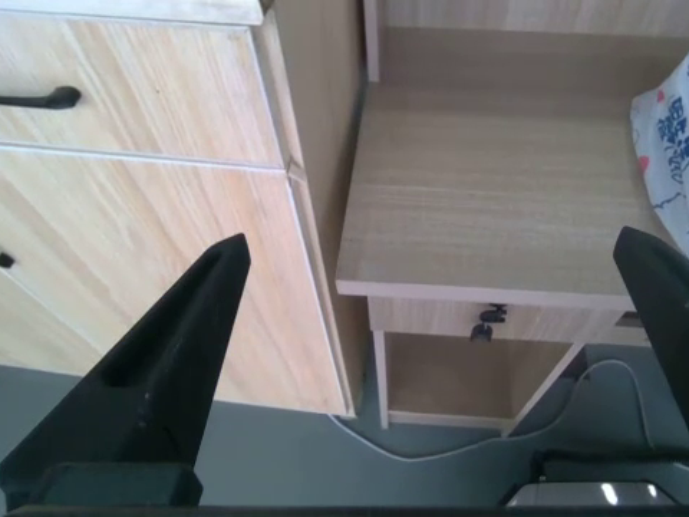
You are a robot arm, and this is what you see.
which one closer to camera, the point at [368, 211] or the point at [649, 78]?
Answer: the point at [368, 211]
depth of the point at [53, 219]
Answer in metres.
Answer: ~0.558 metres
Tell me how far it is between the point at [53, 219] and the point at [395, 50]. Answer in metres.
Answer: ~0.499 metres
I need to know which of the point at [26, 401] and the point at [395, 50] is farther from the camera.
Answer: the point at [26, 401]
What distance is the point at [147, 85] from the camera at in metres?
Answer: ~0.377 metres
